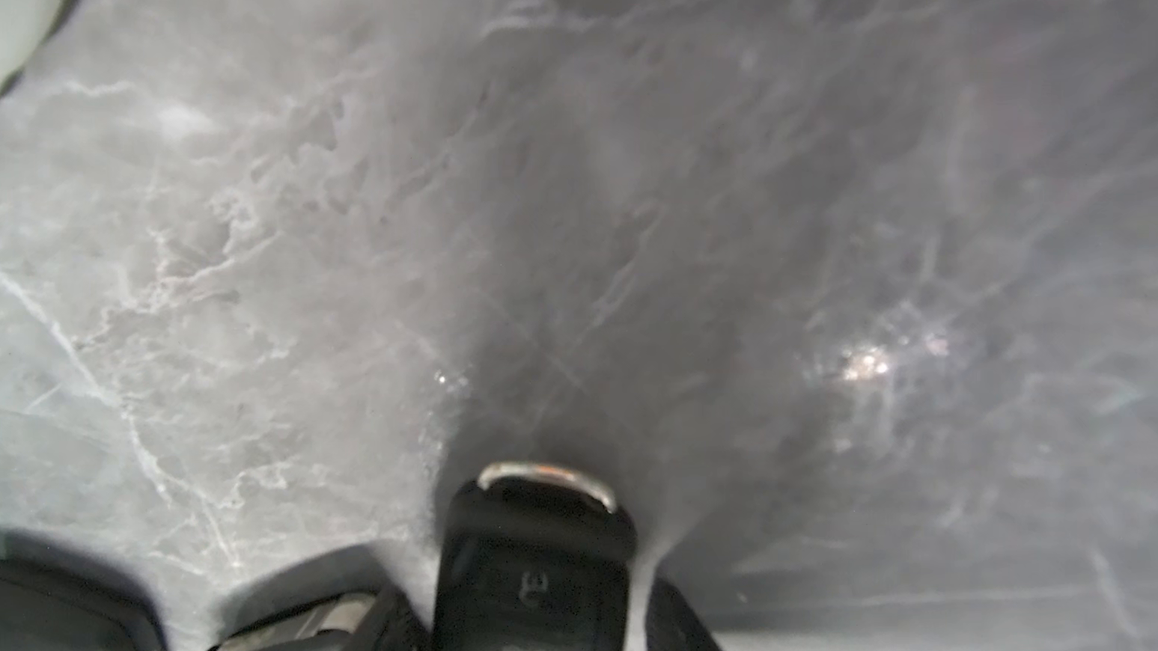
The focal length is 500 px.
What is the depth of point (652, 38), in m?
0.064
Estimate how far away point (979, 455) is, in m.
0.072
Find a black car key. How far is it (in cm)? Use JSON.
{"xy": [532, 593], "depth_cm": 7.9}
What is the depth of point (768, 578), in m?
0.088
